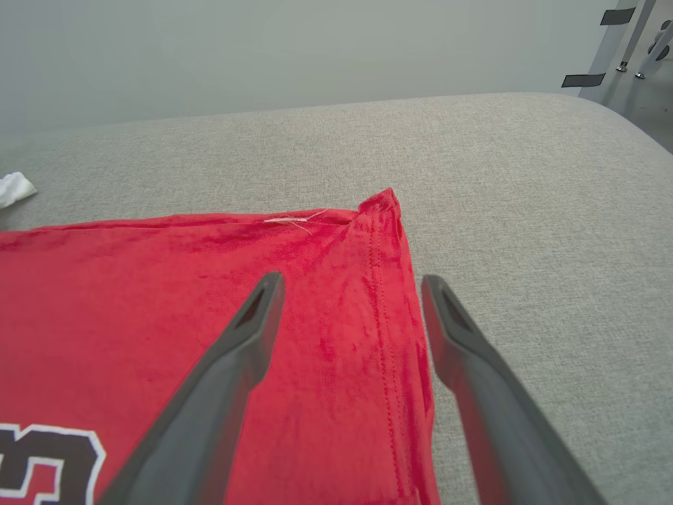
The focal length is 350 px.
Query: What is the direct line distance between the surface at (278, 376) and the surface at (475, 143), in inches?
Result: 9.8 in
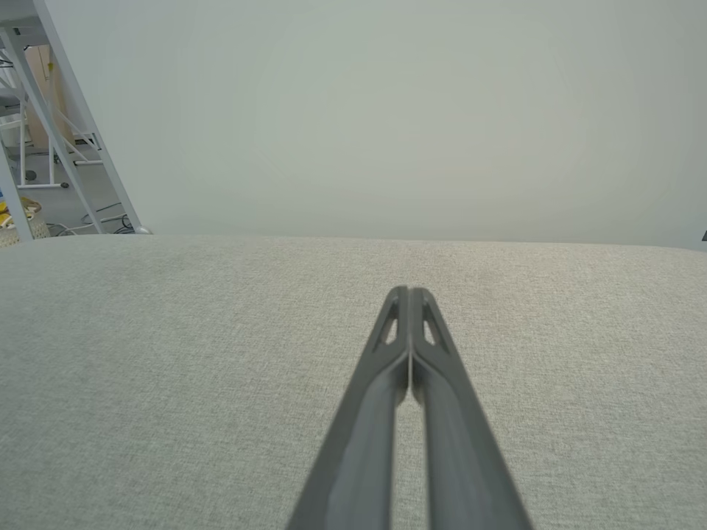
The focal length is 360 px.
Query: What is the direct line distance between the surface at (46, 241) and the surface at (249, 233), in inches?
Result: 13.0 in
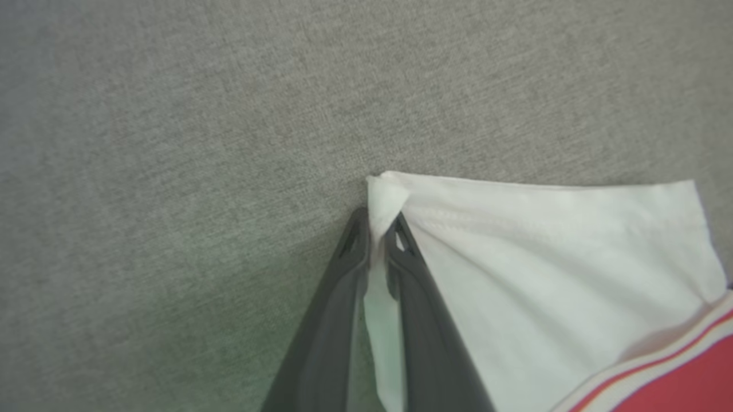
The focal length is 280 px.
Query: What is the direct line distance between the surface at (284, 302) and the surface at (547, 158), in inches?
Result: 4.1 in
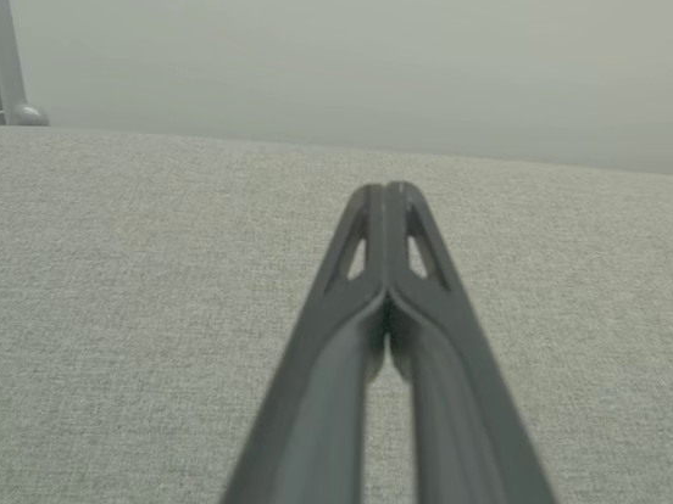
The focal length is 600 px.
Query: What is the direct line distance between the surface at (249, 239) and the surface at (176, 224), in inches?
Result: 1.8 in
